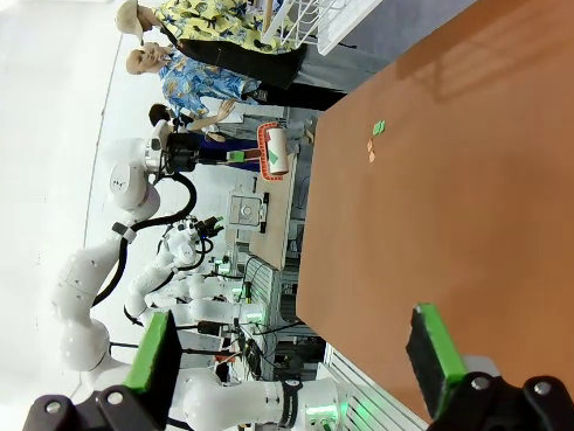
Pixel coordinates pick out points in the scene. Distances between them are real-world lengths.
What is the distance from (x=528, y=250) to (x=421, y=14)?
7.027 ft

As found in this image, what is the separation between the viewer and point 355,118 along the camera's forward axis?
101.8cm

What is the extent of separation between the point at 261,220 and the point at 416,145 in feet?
6.031

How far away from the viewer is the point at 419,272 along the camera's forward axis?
0.641 meters

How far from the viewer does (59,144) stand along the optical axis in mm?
3361

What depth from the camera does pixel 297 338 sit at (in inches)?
84.04

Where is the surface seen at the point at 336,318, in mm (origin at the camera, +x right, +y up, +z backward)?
(116, -246, -987)

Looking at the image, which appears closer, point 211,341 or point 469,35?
point 469,35

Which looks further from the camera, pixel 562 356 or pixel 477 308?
pixel 477 308

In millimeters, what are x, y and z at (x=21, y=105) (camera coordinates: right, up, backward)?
(-2424, 989, -3240)

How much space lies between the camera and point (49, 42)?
3.290m

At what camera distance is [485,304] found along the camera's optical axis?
46.6cm

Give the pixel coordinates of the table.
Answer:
(511,181)

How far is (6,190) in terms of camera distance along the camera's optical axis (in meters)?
3.227

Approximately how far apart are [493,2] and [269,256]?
1.783 meters

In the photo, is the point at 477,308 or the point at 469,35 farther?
the point at 469,35

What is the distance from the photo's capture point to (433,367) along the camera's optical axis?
11.3 centimetres

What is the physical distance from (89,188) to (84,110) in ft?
2.315
